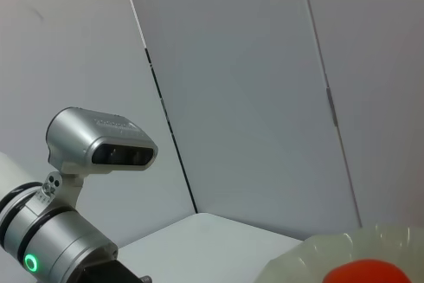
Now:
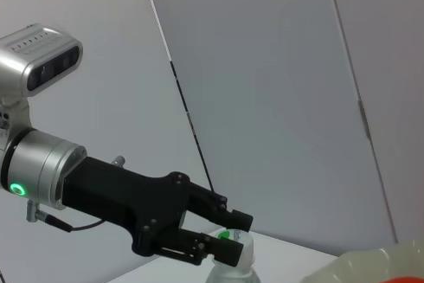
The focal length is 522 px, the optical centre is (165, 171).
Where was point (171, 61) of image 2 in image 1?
[146, 49]
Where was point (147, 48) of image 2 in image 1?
[121, 33]
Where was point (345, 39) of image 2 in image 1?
[314, 28]
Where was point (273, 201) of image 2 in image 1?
[244, 187]
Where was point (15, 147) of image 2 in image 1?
moved
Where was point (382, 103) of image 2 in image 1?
[349, 91]
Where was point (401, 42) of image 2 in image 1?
[368, 32]
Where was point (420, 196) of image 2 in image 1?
[382, 182]
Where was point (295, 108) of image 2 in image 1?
[265, 96]
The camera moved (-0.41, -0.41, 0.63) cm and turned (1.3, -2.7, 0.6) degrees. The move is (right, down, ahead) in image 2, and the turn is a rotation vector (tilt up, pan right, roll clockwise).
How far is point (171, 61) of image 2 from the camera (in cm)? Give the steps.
Match in image 1: (146, 49)
Lens distortion: small
Corrected for the turn = (146, 49) rotated by (-1.3, 2.7, -0.6) degrees = (169, 62)
Parallax in x = 169 - 171 = -2 px, too small to triangulate
Depth ~ 94.5 cm
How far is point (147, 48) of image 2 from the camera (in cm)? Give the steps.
Match in image 1: (121, 33)
Lens distortion: small
Corrected for the turn = (121, 33) rotated by (-1.3, 2.7, -0.6) degrees = (145, 46)
Parallax in x = 145 - 147 = -2 px, too small to triangulate
Depth ~ 92.4 cm
